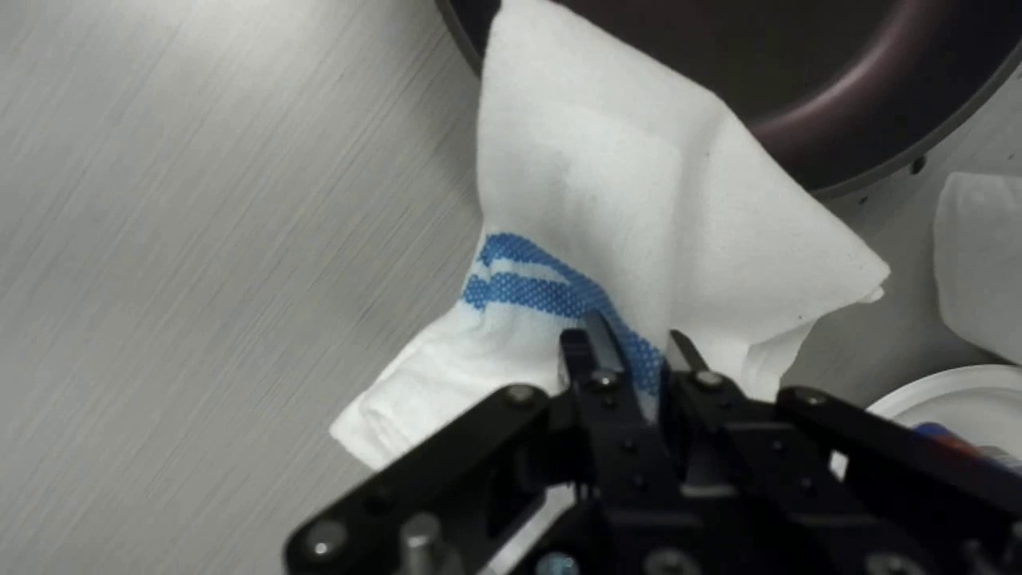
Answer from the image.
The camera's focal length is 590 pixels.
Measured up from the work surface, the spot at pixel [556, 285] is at 16.0 cm.
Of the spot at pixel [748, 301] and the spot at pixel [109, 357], the spot at pixel [109, 357] is lower.
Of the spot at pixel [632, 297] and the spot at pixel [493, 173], the spot at pixel [632, 297] is higher.
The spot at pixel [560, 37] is 15.1 cm above the work surface.
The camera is 33.0 cm above the work surface.
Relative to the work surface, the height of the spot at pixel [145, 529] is 0.0 cm.
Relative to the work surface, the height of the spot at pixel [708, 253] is 17.3 cm.
